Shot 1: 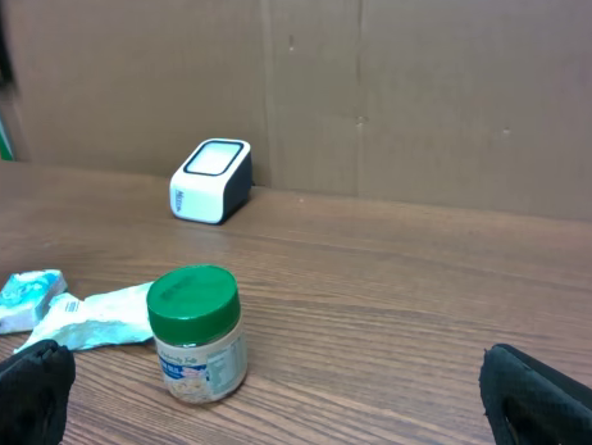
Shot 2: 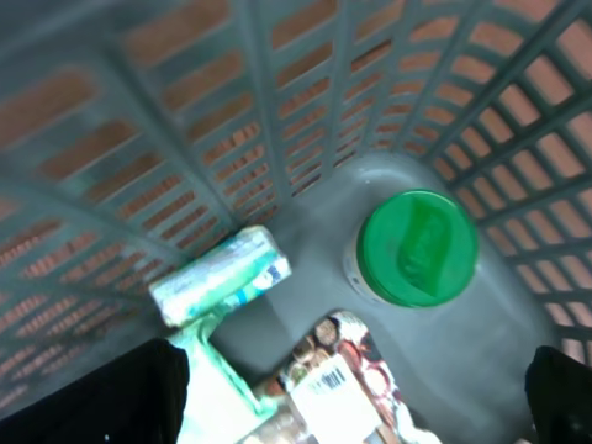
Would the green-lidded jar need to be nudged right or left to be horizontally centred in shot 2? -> left
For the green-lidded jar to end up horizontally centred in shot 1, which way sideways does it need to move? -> right
